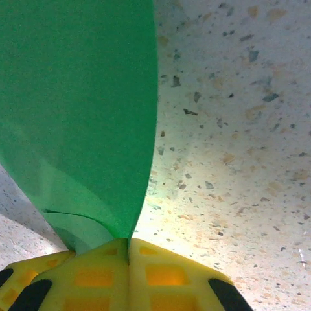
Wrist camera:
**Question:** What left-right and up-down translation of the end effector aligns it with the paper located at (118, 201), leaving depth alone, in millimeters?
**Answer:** left 5 and up 7

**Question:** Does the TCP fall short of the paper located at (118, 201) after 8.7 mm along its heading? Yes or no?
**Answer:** Yes

